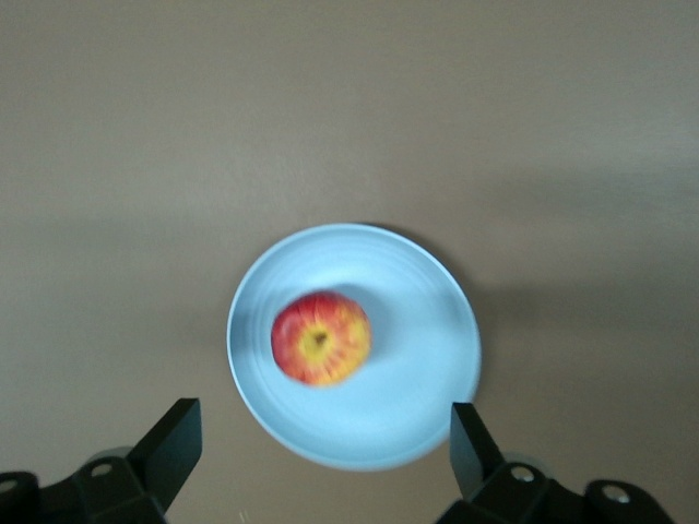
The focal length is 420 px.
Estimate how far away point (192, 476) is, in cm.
40.3
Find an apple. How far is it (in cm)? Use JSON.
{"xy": [321, 332], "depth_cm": 28.9}
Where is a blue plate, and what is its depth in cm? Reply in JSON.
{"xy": [382, 419], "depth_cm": 35.1}
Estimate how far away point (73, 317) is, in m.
0.395
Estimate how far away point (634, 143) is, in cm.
29.6
